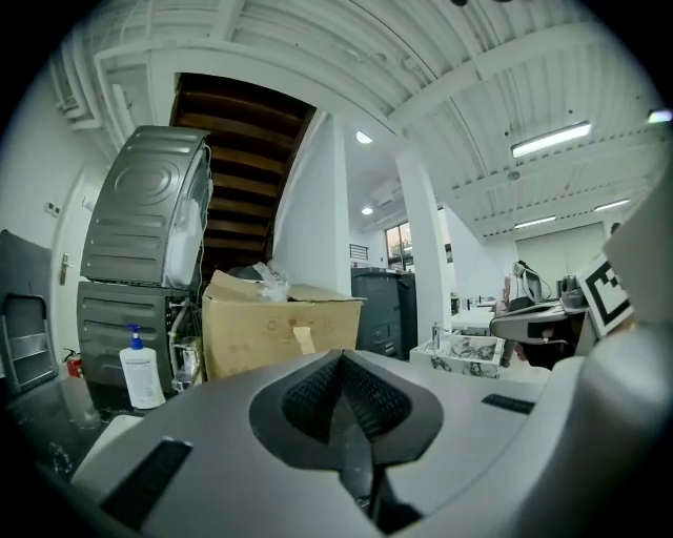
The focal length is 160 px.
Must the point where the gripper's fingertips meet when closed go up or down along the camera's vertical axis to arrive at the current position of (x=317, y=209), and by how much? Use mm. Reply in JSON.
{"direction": "up", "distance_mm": 519}

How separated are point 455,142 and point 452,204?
1345mm

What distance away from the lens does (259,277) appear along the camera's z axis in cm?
125.2

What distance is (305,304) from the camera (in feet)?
1.58

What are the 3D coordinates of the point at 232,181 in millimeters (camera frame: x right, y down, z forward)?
(-1123, -963, 1371)

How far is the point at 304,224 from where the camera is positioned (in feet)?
4.34

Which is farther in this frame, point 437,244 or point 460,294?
point 460,294

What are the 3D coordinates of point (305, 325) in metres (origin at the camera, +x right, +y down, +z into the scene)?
(-0.105, 0.168, 0.479)

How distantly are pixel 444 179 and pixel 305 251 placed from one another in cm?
257.0

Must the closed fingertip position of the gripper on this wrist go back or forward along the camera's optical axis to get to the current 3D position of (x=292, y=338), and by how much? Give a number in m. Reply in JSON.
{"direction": "forward", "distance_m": 0.347}

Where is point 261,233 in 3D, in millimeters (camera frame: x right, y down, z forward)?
(-1026, -505, 1955)

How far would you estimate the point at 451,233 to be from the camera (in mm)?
5097

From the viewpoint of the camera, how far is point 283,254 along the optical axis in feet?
5.98

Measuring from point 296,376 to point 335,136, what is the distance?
4.904 ft

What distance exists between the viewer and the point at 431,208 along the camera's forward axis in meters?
1.28

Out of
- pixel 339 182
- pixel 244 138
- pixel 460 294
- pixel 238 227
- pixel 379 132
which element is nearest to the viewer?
pixel 339 182

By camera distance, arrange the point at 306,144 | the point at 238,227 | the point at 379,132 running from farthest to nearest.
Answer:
the point at 238,227, the point at 306,144, the point at 379,132

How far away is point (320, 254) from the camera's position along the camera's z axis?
1034 millimetres

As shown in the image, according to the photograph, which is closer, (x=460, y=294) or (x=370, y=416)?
(x=370, y=416)

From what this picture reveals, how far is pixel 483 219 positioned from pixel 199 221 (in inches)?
203.86

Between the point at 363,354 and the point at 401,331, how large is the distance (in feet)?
4.46

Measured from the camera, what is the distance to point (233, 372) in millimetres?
360

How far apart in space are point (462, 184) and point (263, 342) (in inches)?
135.47

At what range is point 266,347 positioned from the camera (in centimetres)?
41.3

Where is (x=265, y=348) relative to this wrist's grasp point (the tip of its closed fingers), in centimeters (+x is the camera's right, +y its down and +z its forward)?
(-22.0, 16.9, 30.2)

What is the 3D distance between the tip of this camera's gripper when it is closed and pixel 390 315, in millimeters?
1205

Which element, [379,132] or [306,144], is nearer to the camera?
[379,132]
